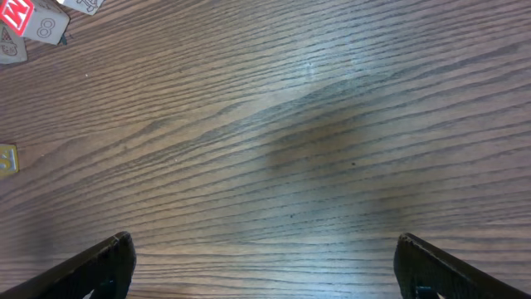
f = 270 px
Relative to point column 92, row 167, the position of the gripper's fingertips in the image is lower.
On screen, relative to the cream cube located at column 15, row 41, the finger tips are lower.
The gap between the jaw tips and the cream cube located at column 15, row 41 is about 31.8 centimetres.
